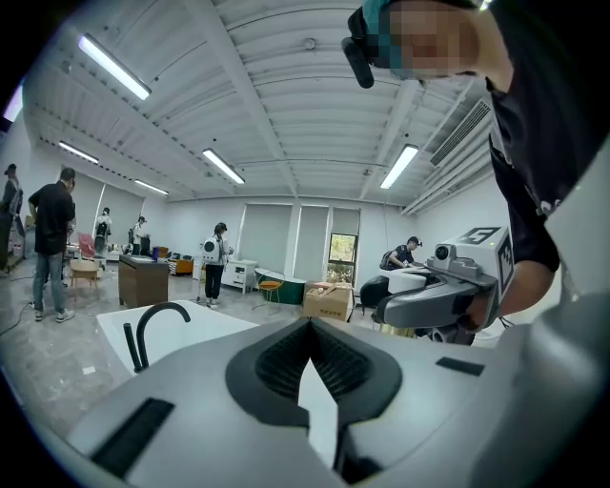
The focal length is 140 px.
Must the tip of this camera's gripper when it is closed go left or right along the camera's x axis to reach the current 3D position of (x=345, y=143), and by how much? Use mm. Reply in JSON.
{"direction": "right", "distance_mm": 668}

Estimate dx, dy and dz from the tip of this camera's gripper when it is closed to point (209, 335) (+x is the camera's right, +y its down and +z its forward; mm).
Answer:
(-725, 638, 746)

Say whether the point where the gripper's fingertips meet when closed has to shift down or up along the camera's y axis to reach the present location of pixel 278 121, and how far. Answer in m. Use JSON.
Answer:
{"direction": "up", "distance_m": 1.900}

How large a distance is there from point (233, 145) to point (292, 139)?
116.5 cm

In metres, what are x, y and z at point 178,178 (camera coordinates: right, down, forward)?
(-3.975, -2.064, 3.450)

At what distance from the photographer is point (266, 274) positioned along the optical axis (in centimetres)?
333.3

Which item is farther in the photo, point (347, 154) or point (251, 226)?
point (251, 226)

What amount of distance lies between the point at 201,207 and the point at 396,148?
234.76 inches

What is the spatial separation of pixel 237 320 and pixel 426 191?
3734mm

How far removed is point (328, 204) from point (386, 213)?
5.556ft

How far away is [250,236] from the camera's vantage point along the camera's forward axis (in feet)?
13.946

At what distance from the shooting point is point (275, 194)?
157.59 inches

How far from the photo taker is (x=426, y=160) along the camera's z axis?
75.62 inches

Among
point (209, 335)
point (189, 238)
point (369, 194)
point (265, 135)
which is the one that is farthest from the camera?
point (189, 238)

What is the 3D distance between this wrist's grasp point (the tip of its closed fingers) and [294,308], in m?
3.223

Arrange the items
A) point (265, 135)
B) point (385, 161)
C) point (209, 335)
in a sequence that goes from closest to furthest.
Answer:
1. point (209, 335)
2. point (265, 135)
3. point (385, 161)

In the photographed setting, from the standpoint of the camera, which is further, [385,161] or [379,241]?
[379,241]

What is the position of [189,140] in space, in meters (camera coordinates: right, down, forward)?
(-2.244, -2.013, 1.982)

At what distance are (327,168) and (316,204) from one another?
4.443 ft

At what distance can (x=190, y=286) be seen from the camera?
10.309ft

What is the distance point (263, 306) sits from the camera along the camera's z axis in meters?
2.887

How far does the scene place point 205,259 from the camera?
2.318 metres

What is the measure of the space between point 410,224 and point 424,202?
0.993 metres

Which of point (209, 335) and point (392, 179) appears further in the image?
point (392, 179)

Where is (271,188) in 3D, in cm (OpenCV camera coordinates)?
(-99.0, -164.2, 401.4)

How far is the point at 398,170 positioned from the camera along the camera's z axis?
6.534 ft

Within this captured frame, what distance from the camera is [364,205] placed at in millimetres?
3882
